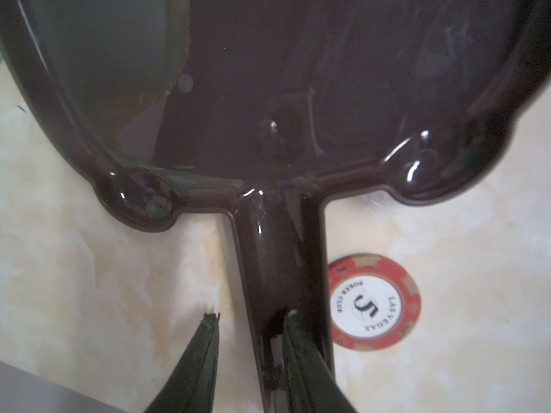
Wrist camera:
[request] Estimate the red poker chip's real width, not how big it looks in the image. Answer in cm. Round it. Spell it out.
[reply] three centimetres
